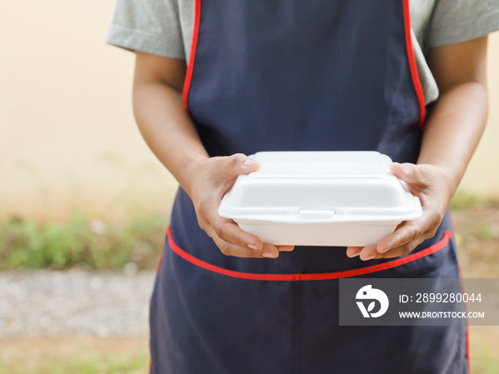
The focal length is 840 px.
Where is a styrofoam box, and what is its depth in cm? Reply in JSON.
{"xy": [321, 198], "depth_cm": 78.8}
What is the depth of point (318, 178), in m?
0.794
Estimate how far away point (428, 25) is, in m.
0.950
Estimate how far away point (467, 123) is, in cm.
92.7
